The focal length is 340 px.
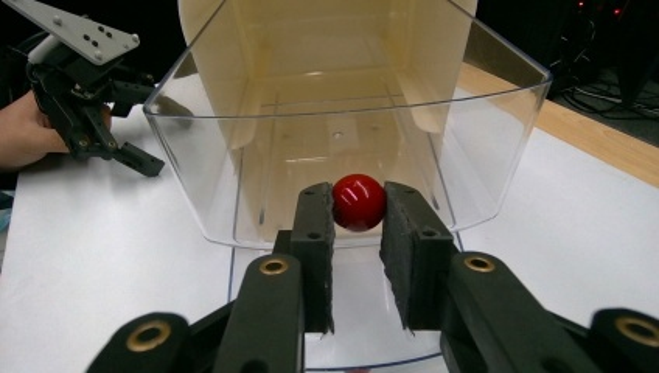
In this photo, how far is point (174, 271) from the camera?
10.07 inches

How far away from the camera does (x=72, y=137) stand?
11.45 inches

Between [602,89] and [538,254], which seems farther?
[602,89]

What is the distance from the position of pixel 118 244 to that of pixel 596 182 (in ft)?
1.372

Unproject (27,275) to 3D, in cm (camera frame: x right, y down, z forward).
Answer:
(-23.4, 7.0, 26.0)

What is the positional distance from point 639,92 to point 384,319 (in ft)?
6.754

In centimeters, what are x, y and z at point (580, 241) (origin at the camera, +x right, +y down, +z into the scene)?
(19.2, 4.2, 25.6)

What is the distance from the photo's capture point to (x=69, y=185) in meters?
0.337

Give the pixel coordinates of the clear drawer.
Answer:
[235,117]

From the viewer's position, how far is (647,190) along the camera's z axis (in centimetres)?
29.1

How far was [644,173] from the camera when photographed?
0.323 meters

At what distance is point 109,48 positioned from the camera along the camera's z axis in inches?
11.47

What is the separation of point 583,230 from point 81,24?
1.429ft

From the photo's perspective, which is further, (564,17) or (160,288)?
(564,17)

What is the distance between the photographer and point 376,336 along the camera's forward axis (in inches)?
8.34

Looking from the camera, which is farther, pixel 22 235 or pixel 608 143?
pixel 608 143

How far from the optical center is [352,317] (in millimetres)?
222

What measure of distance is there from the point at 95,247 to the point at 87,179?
4.03 inches
